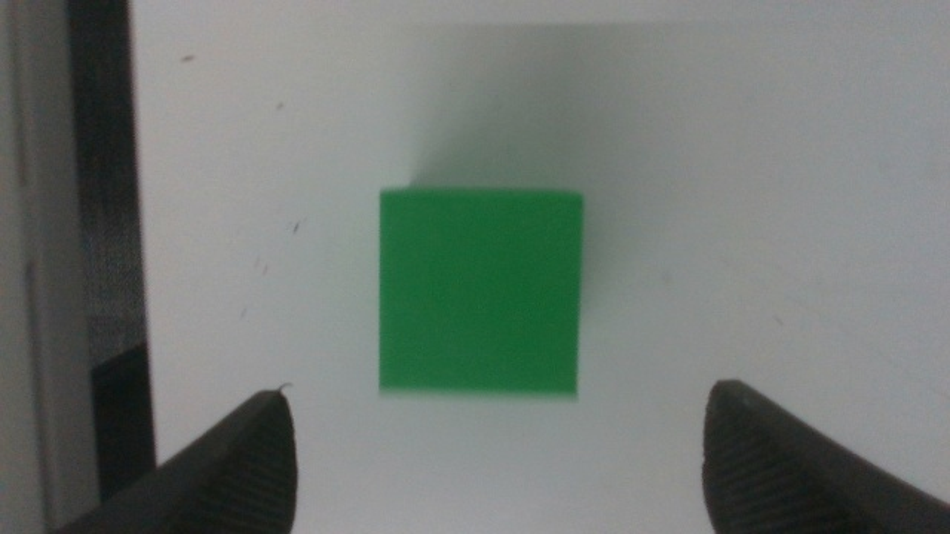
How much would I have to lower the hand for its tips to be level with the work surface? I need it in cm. 9.5
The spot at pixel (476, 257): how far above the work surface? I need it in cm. 5.2
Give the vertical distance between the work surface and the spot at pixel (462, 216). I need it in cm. 5.1
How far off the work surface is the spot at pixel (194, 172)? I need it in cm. 0.0
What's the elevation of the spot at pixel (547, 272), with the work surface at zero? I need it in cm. 5.2
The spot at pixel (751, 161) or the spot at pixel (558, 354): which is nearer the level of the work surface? spot at pixel (751, 161)
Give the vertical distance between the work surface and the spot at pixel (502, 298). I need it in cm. 5.2
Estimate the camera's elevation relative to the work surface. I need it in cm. 20.9
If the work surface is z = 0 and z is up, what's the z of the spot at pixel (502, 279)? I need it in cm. 5.2
